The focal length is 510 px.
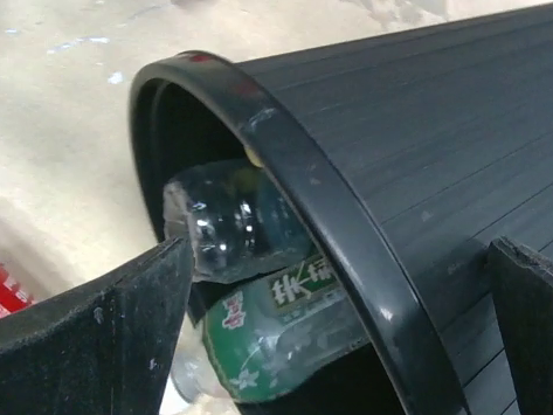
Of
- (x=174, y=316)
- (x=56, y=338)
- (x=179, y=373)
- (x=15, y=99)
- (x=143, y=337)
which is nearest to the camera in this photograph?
(x=56, y=338)

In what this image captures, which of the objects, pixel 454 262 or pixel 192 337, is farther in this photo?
pixel 192 337

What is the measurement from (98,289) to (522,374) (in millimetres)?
98

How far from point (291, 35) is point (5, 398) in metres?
0.298

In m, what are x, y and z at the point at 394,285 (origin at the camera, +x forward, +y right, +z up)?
(0.123, 0.029, -0.019)

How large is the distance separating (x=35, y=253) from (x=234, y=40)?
16.9 centimetres

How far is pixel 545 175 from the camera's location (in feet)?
0.543

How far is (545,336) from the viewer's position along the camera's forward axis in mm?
102

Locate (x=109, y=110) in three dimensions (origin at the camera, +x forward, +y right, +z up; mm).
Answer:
(301, -94, 56)

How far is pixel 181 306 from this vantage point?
0.148 metres

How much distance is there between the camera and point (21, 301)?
0.261 metres

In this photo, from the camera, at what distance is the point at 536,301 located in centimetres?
10.7

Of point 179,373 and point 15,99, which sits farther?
point 179,373

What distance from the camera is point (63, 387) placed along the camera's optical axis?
8.8 centimetres

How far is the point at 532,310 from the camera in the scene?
10.9cm

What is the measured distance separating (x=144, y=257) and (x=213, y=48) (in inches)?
8.52

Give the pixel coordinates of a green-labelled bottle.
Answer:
(271, 327)

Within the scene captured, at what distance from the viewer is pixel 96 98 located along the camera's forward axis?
0.298 m
